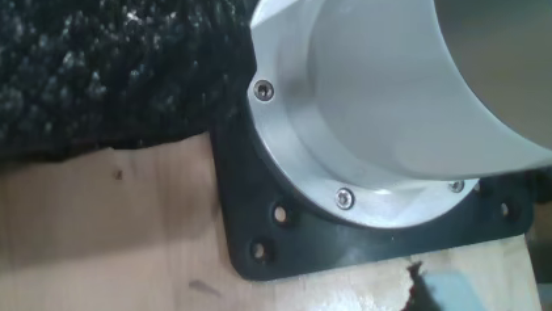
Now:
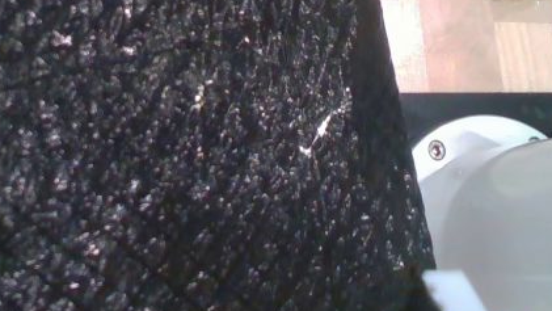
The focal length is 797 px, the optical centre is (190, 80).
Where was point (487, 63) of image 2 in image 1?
out of view
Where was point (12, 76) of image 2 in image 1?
out of view
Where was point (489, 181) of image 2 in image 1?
out of view
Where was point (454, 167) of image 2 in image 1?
out of view
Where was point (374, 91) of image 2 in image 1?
out of view
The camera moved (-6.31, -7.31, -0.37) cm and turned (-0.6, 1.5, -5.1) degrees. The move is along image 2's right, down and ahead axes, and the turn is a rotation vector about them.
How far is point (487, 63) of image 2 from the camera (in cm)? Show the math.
In image 1: out of view, so can't triangulate
Estimated depth ≈ 37.9 cm
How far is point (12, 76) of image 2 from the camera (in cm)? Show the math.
In image 1: out of view, so can't triangulate
Estimated depth ≈ 20.3 cm
